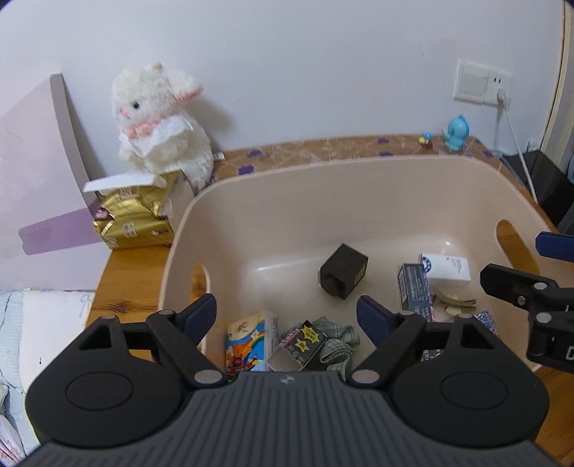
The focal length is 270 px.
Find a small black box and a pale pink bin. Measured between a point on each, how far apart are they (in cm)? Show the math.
Small black box: pixel (343, 269), depth ≈ 25.6 cm
Pale pink bin: pixel (262, 234), depth ≈ 27.7 cm
Difference across the image ≈ 8.8 cm
Depth difference = 27.7 - 25.6 = 2.1 cm
Distance = sqrt(difference across the image^2 + depth difference^2) = sqrt(8.8^2 + 2.1^2) = 9.0 cm
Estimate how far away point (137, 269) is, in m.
0.328
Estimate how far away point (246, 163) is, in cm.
47.5
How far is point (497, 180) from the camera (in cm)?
20.6
